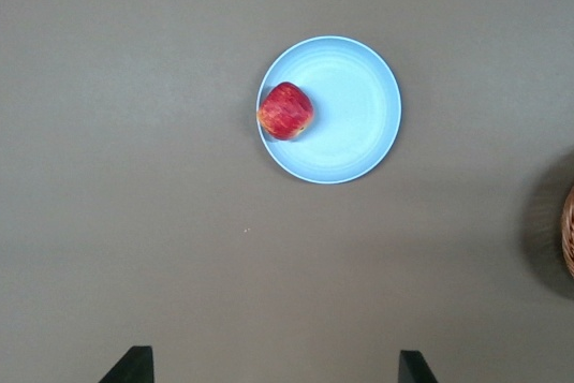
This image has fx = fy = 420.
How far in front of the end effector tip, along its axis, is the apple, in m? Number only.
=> 0.384
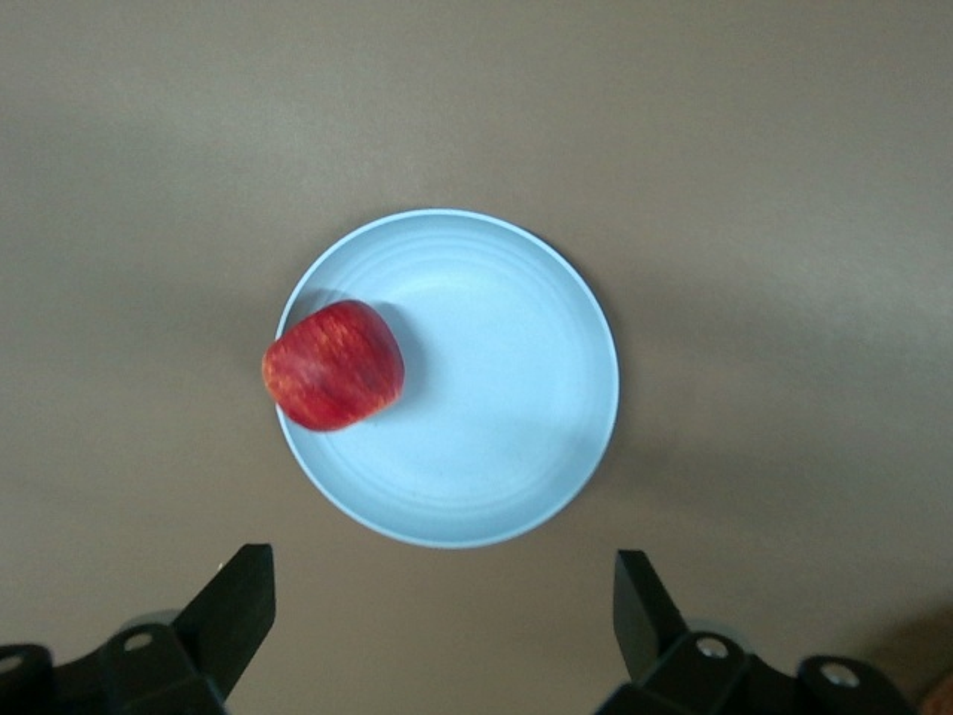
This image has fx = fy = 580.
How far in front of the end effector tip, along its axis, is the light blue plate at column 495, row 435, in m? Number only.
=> 0.190
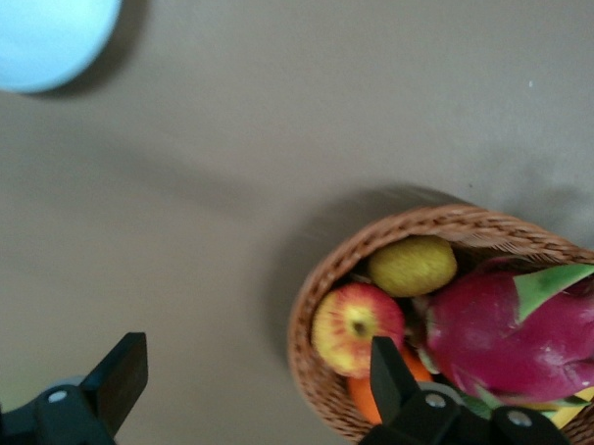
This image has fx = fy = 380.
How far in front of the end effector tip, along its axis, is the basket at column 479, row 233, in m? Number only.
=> 0.130
